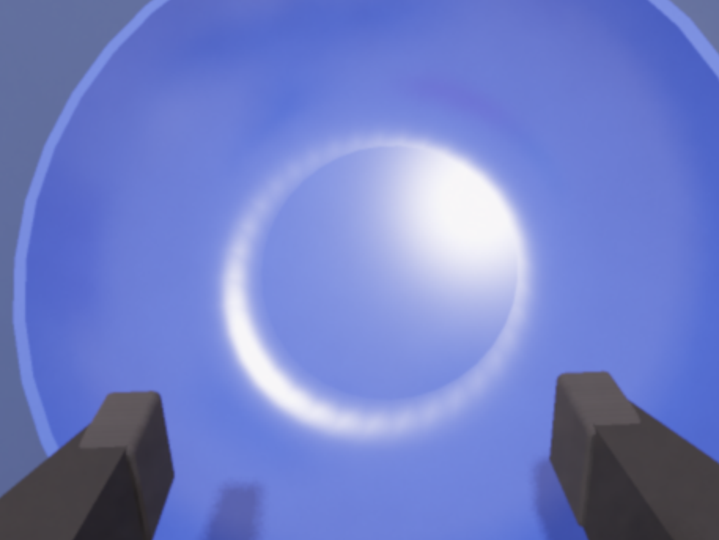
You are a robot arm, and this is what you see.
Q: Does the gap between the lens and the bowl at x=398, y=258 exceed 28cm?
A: No.
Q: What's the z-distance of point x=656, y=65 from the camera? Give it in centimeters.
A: 14.4cm.
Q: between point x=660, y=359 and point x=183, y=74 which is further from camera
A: Point x=183, y=74.
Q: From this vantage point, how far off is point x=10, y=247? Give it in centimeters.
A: 20.2cm.
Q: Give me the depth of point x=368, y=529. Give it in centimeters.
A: 15.1cm.
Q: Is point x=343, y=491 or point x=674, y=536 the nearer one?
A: Point x=674, y=536.
